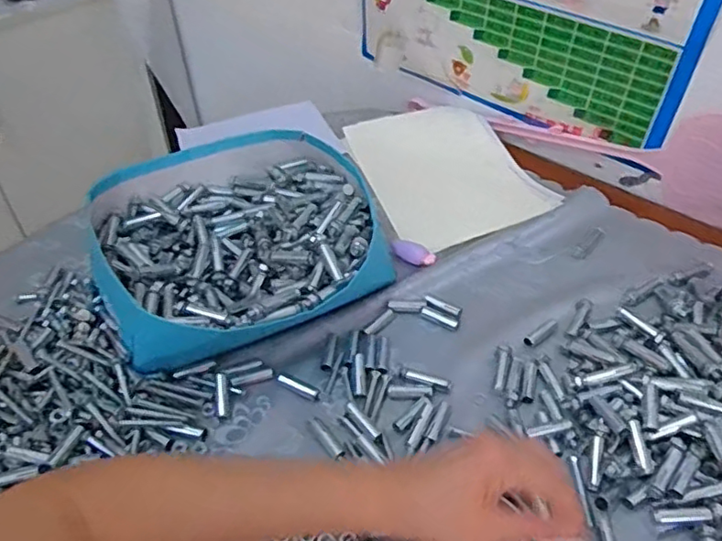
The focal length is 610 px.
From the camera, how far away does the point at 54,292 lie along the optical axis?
0.616m

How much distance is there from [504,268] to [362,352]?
0.190 metres

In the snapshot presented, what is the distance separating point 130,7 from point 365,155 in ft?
2.218

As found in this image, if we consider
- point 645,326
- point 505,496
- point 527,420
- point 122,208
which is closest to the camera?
point 505,496

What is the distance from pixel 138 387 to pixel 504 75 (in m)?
0.592

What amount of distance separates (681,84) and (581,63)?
114 millimetres

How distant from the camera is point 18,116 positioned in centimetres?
114.6

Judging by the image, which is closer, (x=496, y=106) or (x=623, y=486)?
(x=623, y=486)

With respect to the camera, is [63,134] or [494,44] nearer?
[494,44]

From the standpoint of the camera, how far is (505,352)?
571 millimetres

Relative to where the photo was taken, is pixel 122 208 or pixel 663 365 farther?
pixel 122 208

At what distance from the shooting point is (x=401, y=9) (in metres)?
0.842

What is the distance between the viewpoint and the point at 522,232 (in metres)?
0.694

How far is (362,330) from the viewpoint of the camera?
0.589 metres

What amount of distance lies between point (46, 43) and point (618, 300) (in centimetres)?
107.5

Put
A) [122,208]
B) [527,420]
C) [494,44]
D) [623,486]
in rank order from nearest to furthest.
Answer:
[623,486] < [527,420] < [122,208] < [494,44]

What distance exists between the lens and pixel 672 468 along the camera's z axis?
471 millimetres

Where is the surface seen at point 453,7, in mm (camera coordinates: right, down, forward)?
(121, -342, 785)

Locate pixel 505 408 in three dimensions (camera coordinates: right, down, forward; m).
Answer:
(0.125, 0.120, 0.531)

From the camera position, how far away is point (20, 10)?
107.3cm

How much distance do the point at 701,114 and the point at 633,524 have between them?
1.467 feet

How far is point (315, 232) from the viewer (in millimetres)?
588

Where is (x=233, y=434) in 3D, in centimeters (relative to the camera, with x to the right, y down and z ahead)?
(-11.0, 14.1, 52.0)
